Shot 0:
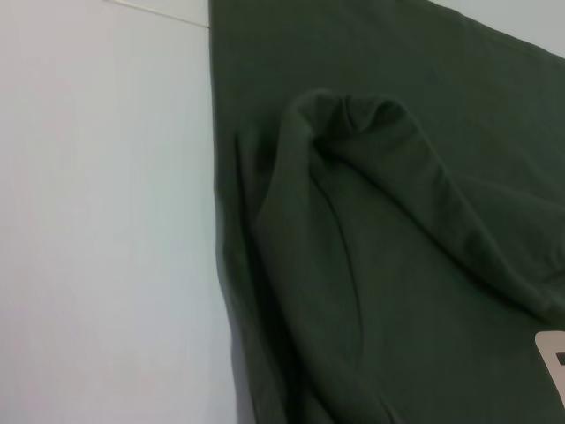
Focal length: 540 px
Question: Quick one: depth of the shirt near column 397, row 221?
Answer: 28.9 centimeters

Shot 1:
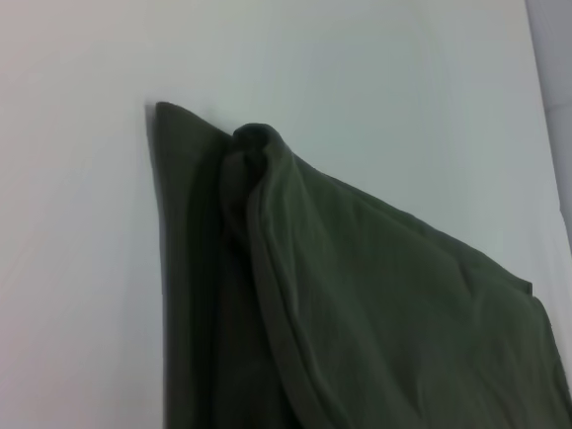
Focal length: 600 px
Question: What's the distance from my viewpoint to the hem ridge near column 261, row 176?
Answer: 25.6 centimeters

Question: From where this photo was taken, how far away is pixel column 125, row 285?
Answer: 20.4 centimeters

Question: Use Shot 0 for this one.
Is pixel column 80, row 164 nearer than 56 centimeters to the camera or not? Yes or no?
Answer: yes

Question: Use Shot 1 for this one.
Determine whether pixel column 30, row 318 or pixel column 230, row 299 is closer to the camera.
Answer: pixel column 30, row 318

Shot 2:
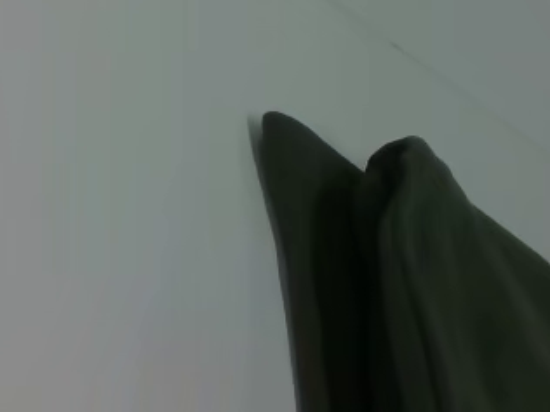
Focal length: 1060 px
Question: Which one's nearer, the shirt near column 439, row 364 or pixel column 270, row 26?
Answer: the shirt near column 439, row 364

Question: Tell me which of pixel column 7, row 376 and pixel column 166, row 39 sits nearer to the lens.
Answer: pixel column 7, row 376

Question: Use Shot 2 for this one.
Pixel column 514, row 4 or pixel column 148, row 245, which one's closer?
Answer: pixel column 148, row 245

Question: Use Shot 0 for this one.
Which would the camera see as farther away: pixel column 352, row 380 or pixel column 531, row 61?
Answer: pixel column 531, row 61

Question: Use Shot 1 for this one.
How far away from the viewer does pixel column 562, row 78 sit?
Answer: 101.7 centimeters

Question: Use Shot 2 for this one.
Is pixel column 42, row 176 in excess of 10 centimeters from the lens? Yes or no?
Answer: yes

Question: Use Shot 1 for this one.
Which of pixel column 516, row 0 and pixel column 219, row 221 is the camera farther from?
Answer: pixel column 516, row 0

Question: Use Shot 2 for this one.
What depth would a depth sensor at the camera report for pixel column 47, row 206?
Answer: 23.3 centimeters

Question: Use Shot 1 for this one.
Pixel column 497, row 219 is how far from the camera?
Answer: 61.3 centimeters

